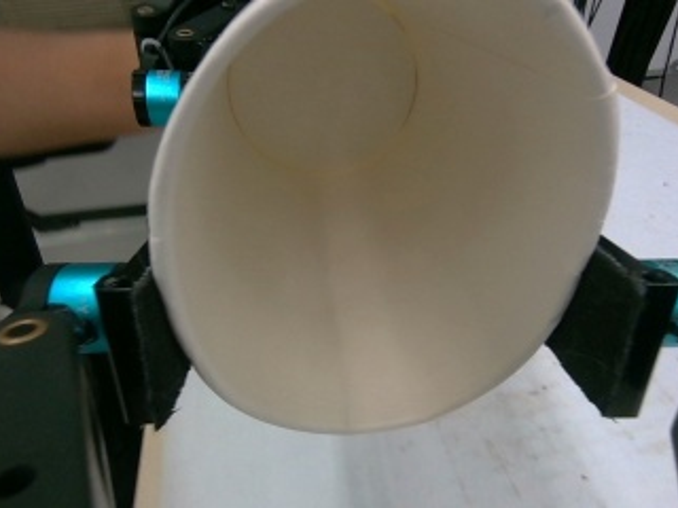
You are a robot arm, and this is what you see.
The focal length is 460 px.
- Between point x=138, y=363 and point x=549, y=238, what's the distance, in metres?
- About 0.081 m
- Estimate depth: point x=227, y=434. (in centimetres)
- About 23.9 cm
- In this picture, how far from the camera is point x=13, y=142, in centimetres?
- About 32.9 cm
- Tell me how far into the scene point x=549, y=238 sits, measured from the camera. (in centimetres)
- About 9.3 cm
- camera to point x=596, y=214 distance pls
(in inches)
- About 3.4 in
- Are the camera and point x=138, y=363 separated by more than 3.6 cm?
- Yes
